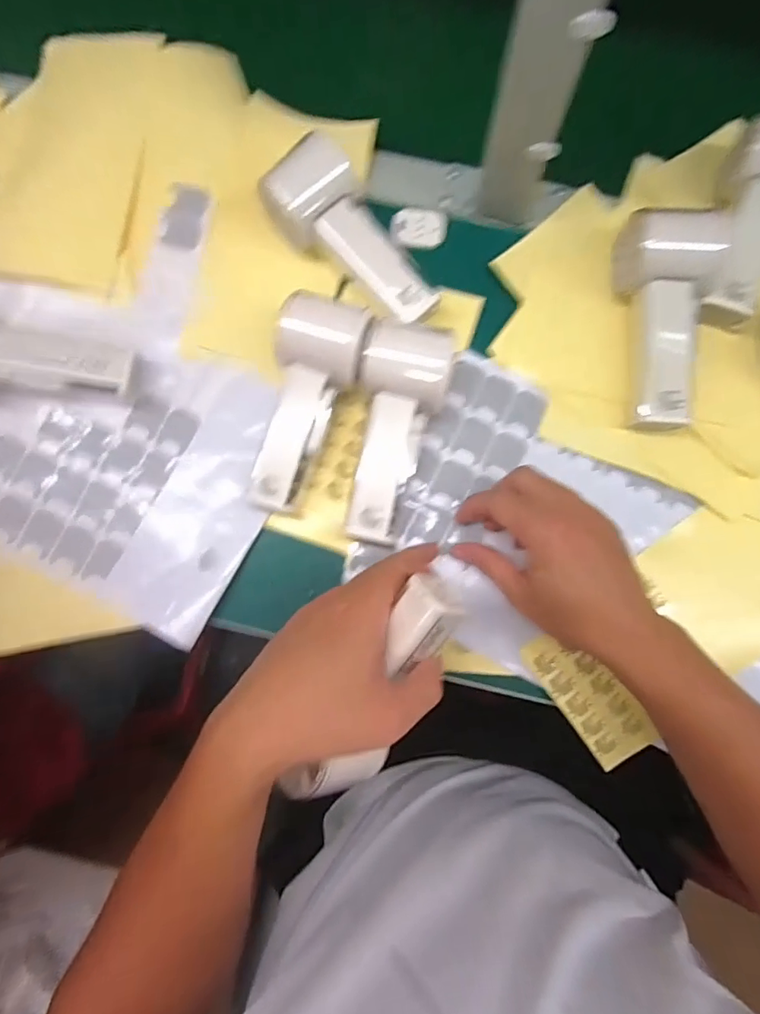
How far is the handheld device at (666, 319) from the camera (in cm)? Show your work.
Endpoints: (671, 210), (671, 428)
True size ~ 15.7 cm
Apparent size = 428 - 210 = 218 px
Focal length ~ 520 px
Distance from the camera = focal length * true size / apparent size = 520 * 15.7 / 218 = 37.4 cm
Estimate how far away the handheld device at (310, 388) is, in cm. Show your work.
Endpoints: (329, 298), (278, 512)
True size ~ 15.5 cm
Apparent size = sqrt((329 - 278)**2 + (512 - 298)**2) = 220 px
Distance from the camera = focal length * true size / apparent size = 520 * 15.5 / 220 = 36.6 cm
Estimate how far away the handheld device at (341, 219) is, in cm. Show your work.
Endpoints: (299, 140), (419, 322)
True size ~ 16.0 cm
Apparent size = sqrt((419 - 299)**2 + (322 - 140)**2) = 218 px
Distance from the camera = focal length * true size / apparent size = 520 * 16.0 / 218 = 38.2 cm
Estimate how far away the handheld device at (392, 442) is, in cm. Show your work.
Endpoints: (417, 325), (356, 540)
True size ~ 15.6 cm
Apparent size = sqrt((417 - 356)**2 + (540 - 325)**2) = 223 px
Distance from the camera = focal length * true size / apparent size = 520 * 15.6 / 223 = 36.4 cm
